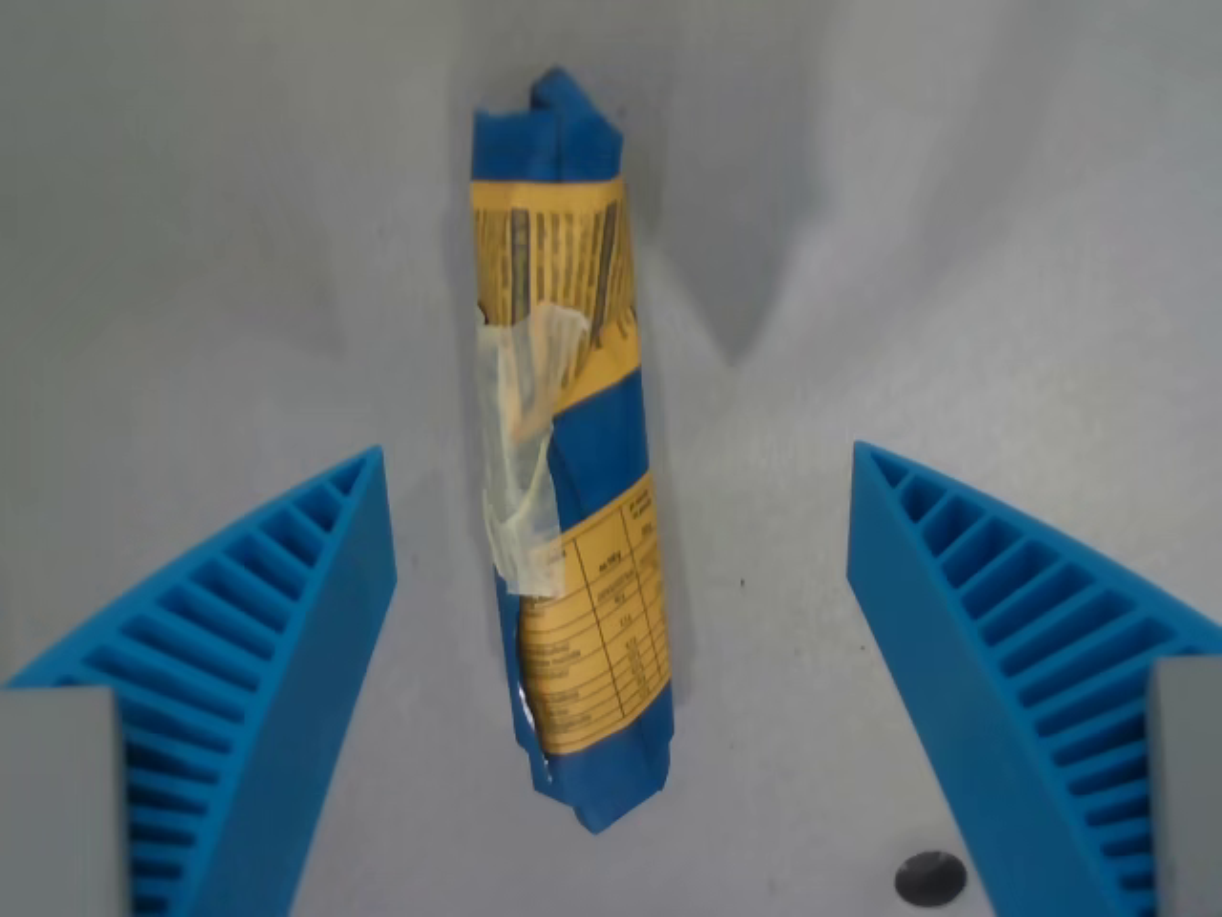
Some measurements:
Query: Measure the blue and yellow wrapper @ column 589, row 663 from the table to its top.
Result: I'd say 3.6 centimeters.
